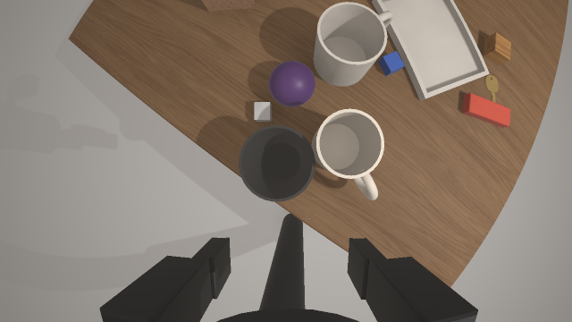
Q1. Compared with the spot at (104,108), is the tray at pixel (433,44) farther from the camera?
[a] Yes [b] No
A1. b

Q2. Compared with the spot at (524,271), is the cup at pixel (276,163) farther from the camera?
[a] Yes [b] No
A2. b

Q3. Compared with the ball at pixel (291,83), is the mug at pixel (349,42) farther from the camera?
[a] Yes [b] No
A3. a

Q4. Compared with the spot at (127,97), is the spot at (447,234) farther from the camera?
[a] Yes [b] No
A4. b

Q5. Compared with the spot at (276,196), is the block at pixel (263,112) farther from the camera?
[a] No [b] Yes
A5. b

